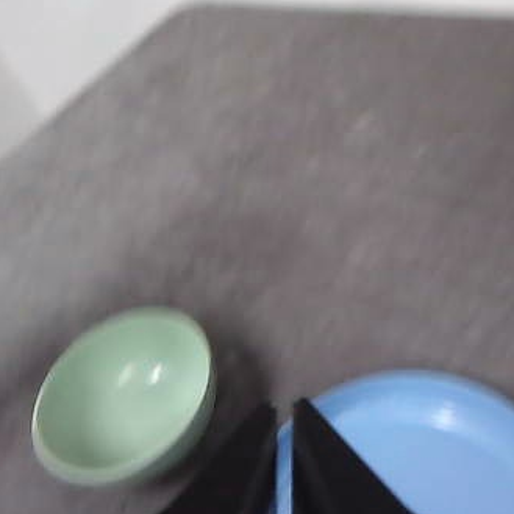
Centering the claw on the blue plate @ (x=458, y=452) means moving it 11.2 cm to the right and 20.7 cm down.
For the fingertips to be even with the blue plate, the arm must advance 26.9 cm.
